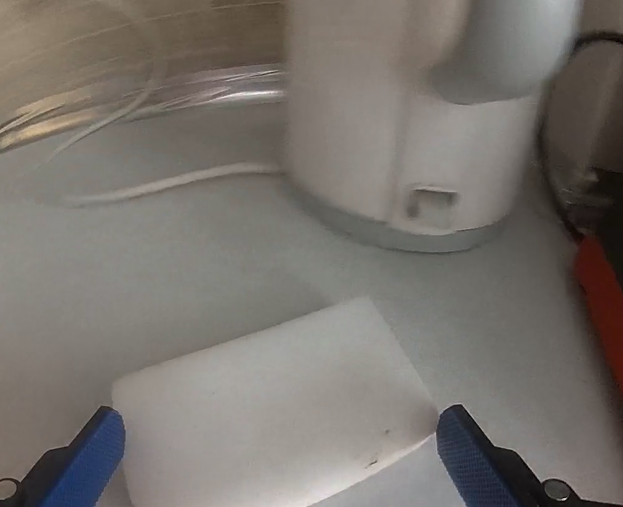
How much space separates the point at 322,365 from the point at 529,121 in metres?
0.146

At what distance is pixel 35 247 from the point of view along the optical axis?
19.0cm

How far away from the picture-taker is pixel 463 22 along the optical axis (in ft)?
0.259

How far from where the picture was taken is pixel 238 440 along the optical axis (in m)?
0.104

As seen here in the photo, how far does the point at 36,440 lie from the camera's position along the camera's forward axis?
108 millimetres

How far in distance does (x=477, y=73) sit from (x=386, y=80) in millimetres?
54

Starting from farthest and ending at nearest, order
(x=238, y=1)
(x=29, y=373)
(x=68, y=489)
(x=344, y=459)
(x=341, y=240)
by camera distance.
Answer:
(x=238, y=1) → (x=341, y=240) → (x=29, y=373) → (x=344, y=459) → (x=68, y=489)

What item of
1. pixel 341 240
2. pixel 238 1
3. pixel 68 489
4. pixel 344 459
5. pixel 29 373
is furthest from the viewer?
pixel 238 1

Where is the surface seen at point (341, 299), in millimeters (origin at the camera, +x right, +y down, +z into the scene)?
(13, 20, 165)

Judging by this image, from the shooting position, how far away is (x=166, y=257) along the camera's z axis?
18.3 cm

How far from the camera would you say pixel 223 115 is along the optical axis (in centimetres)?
30.7

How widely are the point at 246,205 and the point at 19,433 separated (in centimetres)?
16.6

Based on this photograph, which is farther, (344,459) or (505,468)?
(344,459)

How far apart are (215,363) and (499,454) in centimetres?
9.3

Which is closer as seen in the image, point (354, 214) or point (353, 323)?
point (353, 323)

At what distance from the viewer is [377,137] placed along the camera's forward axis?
0.154m

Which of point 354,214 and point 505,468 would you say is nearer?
point 505,468

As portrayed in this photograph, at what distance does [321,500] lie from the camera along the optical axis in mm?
103

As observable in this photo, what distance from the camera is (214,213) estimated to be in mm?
208

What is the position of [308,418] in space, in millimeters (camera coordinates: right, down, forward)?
(0, 51, 110)

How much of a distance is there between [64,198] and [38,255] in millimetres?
58

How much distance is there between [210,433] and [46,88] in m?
0.378

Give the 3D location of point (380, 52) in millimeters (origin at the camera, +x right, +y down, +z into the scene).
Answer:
(27, -78, 130)
